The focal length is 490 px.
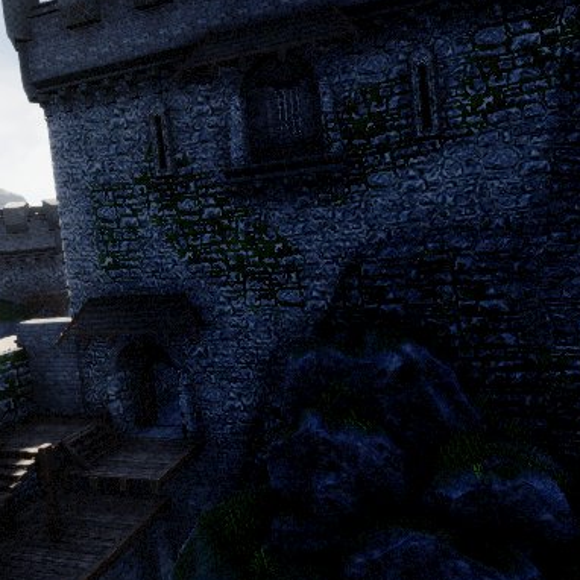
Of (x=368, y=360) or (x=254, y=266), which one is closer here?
(x=368, y=360)

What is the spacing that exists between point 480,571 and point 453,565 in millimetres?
553

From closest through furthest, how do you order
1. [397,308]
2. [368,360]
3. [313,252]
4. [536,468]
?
[536,468] → [368,360] → [397,308] → [313,252]

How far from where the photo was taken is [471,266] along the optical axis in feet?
46.7

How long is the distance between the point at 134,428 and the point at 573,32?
2061 centimetres

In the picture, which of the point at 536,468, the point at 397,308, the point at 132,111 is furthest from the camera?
the point at 132,111

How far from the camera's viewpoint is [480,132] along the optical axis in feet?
46.1

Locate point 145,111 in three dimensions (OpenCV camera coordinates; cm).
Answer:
(-528, -658, 1757)

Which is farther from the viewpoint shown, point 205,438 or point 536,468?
point 205,438

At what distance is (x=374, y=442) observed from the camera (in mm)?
12374

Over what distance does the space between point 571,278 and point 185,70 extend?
13406 millimetres

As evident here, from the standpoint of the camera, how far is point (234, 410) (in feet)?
59.4

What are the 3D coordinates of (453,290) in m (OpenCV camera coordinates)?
(4.92, -0.02, 14.47)

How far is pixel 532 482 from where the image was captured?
36.7ft

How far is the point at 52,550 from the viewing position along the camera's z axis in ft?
55.3

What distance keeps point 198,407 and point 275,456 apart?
5.29 metres

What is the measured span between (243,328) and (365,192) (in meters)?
6.43

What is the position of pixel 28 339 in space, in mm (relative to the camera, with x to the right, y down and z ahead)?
(-10850, 1975, 20698)

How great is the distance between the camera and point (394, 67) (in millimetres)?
14561

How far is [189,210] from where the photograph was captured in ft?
57.6

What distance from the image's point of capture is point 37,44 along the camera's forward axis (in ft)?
59.7

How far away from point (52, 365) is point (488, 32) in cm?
1998

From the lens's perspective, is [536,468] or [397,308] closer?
[536,468]
